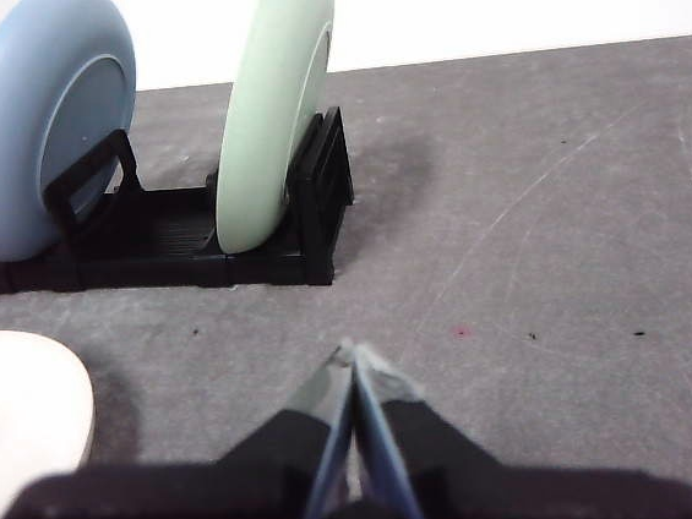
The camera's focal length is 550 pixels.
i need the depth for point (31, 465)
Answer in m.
Looks like 0.270 m.

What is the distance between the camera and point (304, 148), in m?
Roughly 0.343 m.

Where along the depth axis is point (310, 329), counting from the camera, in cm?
It's roughly 32.8 cm from the lens.

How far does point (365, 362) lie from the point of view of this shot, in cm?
11.8 cm or so.

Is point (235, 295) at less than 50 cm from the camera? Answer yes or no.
yes

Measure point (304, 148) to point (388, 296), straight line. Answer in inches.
Approximately 4.2 in.

